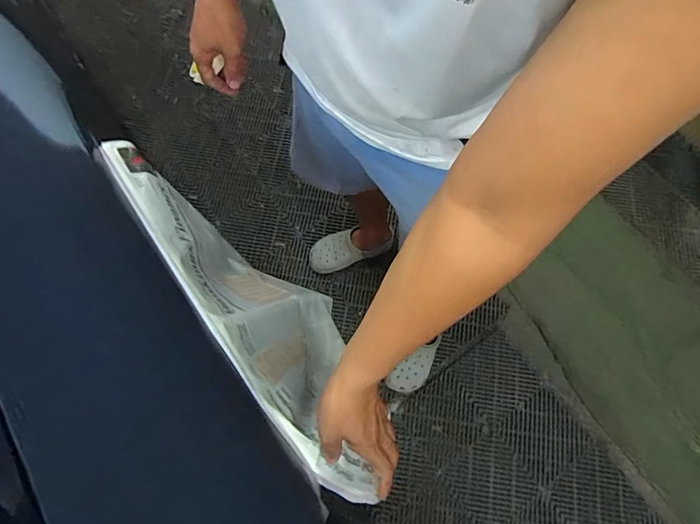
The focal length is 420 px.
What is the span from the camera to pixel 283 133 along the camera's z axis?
61.17 inches

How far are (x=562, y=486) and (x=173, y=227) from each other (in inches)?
48.40

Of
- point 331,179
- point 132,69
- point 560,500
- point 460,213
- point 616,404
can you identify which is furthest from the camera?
point 132,69

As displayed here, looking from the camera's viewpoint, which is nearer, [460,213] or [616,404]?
[460,213]

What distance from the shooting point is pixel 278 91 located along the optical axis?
1.576 metres

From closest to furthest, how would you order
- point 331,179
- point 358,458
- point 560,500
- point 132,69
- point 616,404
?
point 358,458 < point 331,179 < point 560,500 < point 616,404 < point 132,69

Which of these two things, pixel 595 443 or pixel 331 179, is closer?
pixel 331 179

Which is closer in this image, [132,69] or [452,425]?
[452,425]

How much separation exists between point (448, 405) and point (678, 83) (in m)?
1.183

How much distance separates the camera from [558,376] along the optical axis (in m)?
1.270

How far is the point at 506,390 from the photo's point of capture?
1254mm

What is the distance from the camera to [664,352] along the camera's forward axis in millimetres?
1349

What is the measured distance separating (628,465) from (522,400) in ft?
1.067

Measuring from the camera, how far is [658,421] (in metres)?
1.255

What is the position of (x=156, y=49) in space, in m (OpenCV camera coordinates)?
(-0.824, -0.907, 1.774)

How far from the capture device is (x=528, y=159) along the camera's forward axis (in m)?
0.245

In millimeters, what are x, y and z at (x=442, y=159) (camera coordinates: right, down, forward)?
(119, -132, 536)

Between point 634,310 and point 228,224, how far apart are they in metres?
1.414

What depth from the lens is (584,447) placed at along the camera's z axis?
47.27 inches

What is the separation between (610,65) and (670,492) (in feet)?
4.648

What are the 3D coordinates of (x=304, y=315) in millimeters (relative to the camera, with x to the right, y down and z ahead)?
(-86, 101, 779)

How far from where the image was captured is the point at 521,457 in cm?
118.7

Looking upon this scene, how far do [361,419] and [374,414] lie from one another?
22 millimetres
